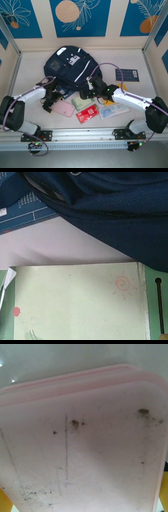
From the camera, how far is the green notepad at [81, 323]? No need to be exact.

~7 in

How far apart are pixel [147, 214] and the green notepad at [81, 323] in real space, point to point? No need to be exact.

~4 in

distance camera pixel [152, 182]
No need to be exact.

~5 in

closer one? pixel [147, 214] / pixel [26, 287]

Pixel [147, 214]

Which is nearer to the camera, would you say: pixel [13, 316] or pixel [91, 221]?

Pixel [91, 221]

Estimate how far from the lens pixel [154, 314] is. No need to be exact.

~7 in

